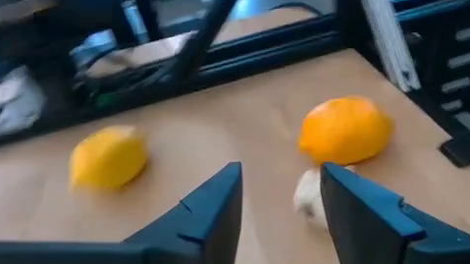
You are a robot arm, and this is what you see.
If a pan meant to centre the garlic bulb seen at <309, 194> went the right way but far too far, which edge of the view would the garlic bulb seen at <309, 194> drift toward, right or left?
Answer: Left.
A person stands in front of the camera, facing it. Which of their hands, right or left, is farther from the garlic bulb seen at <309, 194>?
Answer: Right.
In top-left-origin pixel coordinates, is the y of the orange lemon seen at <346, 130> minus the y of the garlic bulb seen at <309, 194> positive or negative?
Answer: Negative.
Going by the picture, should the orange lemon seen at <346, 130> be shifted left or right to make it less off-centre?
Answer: Left.
